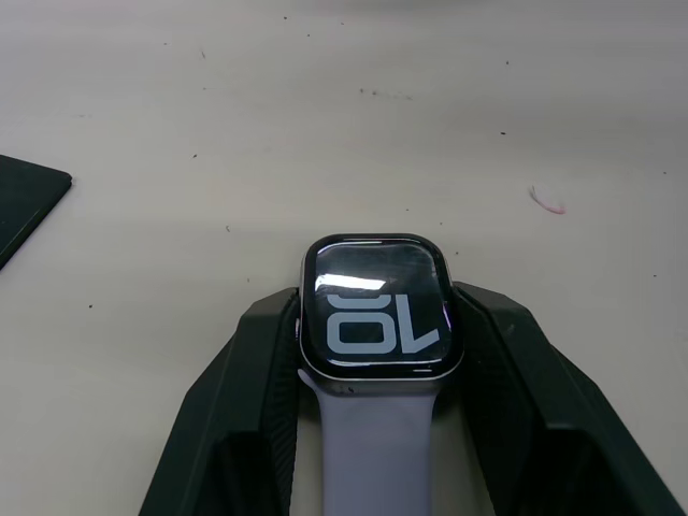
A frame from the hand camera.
Input: Need depth of the spot at <216, 54> from the camera.
(A) 34.7 cm (B) 16.7 cm
Output: B
Input: Guess how far the spot at <413, 454> is from the lens.
(A) 38.5 cm (B) 22.8 cm (C) 13.6 cm (D) 8.0 cm
Output: D
Input: Compute the depth of the spot at <552, 189> in camera coordinates.
(A) 12.5 cm (B) 23.3 cm
Output: A
Input: What depth would a depth sensor at the camera report for the spot at <481, 374>?
(A) 7.8 cm (B) 11.5 cm (C) 5.3 cm (D) 3.6 cm
Output: A
Input: How far is the spot at <71, 309> from the spot at <387, 324>?
(A) 5.0 cm (B) 8.5 cm (C) 14.4 cm (D) 2.9 cm
Output: B
Input: For the spot at <287, 239> and the spot at <387, 324>, which is farther from the camera?
(A) the spot at <287, 239> (B) the spot at <387, 324>
Output: A
Input: Say the depth of the spot at <71, 309>.
(A) 11.2 cm (B) 24.6 cm (C) 36.4 cm (D) 16.6 cm
Output: A
